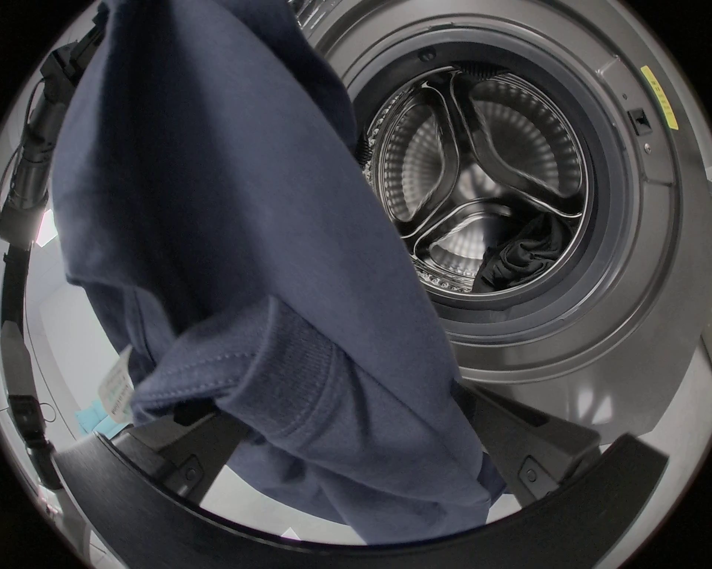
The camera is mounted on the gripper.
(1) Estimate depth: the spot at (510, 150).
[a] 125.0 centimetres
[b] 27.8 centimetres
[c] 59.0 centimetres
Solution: [b]
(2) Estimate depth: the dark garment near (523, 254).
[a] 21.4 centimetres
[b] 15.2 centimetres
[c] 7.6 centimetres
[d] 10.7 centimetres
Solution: [a]
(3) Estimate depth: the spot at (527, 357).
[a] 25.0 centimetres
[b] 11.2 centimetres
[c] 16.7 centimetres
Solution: [c]
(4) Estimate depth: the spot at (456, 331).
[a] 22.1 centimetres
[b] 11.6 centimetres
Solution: [a]
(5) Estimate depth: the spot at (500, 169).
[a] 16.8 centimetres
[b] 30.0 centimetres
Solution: [b]
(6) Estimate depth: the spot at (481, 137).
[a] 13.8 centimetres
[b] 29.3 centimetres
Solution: [b]
